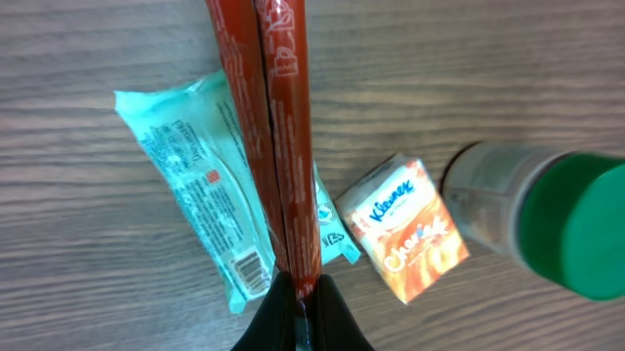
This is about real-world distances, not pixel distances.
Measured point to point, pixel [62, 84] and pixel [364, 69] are 0.150 meters apart.
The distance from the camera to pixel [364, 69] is 0.179 meters.
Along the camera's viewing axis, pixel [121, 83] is 0.151 meters out.
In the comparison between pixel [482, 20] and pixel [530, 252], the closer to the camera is pixel [530, 252].
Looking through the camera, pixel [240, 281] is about 0.162 meters away.
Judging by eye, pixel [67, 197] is 0.155 meters from the camera.
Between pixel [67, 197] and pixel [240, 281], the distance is 0.095 meters.
